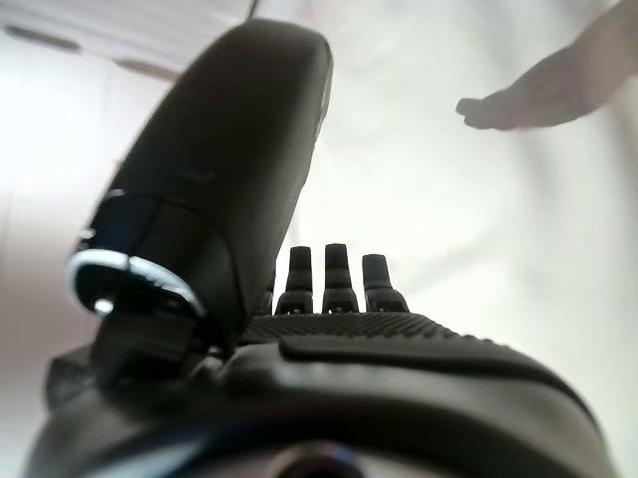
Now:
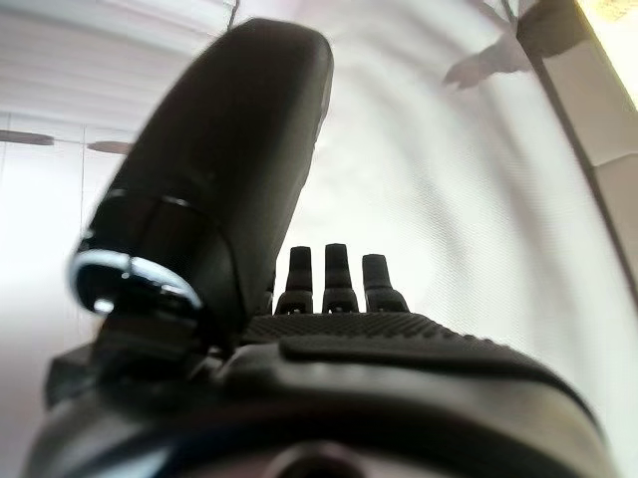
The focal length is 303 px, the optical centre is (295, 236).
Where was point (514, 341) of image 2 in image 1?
[611, 298]
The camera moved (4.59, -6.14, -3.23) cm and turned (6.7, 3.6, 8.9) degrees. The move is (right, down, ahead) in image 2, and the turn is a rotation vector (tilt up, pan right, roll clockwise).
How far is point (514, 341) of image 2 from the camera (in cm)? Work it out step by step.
Match in image 1: (611, 298)
Lens distortion: small
Corrected for the turn = (611, 298) rotated by (-6.7, -3.6, -8.9) degrees = (588, 284)
Disparity in x = 588 - 514 = 74 px
Pixels from centre = 588 - 295 = 293 px
Depth = (focal length · move right - pixels from centre · move ahead) / disparity = (303 · 4.59 - 293 · (-3.23)) / 74 = (1390.77 - (-946.39)) / 74 = 2337.16 / 74 = 31.6 cm
